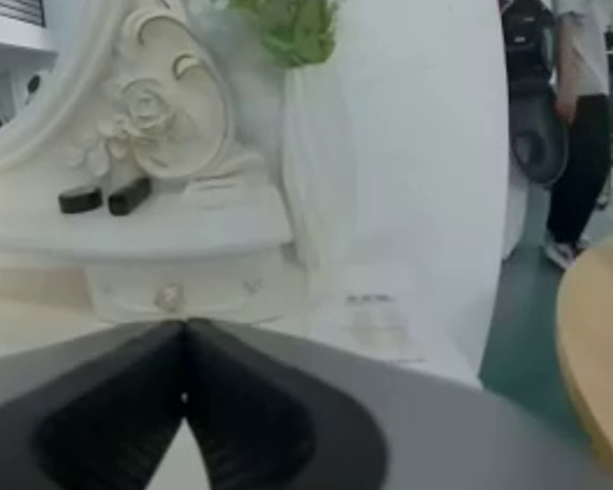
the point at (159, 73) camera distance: 0.30 meters
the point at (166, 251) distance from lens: 0.25 meters
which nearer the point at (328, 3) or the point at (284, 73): the point at (328, 3)
